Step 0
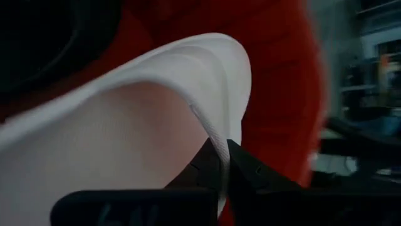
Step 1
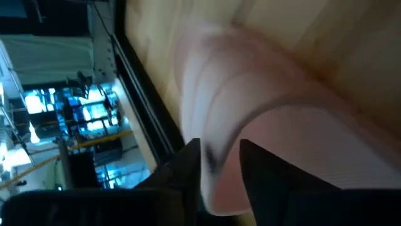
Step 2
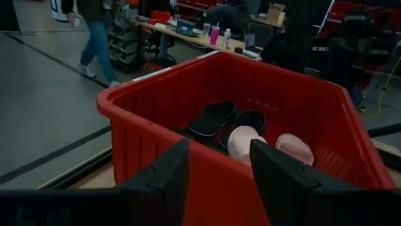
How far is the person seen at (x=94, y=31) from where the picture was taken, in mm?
Estimated at 2392 millimeters.

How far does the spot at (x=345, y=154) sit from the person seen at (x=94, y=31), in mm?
It's about 2751 millimeters.

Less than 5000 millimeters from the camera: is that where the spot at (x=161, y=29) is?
Yes.

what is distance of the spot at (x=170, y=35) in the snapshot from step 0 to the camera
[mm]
Roughly 255 millimeters.

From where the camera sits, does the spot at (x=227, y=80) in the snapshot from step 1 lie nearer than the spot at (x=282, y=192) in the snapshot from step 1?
No.

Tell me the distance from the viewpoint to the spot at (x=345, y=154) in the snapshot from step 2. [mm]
Around 376 millimeters.

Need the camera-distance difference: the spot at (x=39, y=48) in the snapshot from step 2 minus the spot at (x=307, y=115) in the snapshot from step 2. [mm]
The spot at (x=39, y=48) in the snapshot from step 2 is 2561 millimeters farther back.

